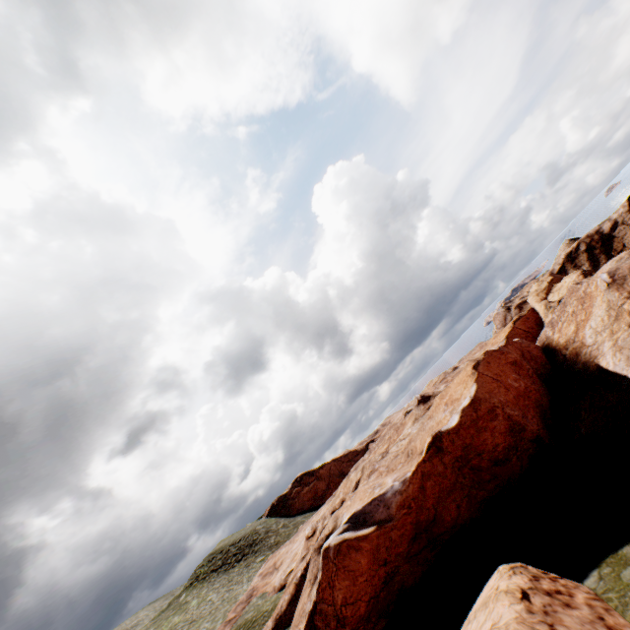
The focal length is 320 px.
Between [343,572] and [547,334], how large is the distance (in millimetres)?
39050

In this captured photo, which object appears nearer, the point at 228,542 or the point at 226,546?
the point at 226,546

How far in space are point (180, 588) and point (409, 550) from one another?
3233 inches

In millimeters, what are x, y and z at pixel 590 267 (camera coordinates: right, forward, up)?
(49704, 56906, 8625)

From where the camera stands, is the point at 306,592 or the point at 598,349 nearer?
the point at 306,592

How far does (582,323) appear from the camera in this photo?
35781 millimetres

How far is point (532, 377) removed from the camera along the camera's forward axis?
3366 centimetres

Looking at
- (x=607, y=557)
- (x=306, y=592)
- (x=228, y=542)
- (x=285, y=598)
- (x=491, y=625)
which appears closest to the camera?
(x=491, y=625)

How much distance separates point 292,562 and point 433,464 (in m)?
21.3

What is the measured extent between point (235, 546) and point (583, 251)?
8085 cm

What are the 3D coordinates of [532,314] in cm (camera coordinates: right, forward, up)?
(3781, 5488, 9)

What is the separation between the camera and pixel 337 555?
1961 cm

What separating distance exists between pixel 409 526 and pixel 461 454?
22.1ft

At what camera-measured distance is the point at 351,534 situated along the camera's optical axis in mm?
20750

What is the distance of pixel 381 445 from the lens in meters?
51.9

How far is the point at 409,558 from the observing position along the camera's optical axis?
21.3m

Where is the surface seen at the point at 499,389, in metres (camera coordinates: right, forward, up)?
(16.17, 27.59, -6.51)

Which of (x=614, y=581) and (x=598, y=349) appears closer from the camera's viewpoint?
(x=614, y=581)

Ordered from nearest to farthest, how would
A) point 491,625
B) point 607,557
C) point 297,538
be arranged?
1. point 491,625
2. point 607,557
3. point 297,538

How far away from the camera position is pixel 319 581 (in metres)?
19.8

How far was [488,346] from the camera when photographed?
2295 inches

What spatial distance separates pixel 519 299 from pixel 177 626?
8384 centimetres

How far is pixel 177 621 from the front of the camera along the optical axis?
1604 inches
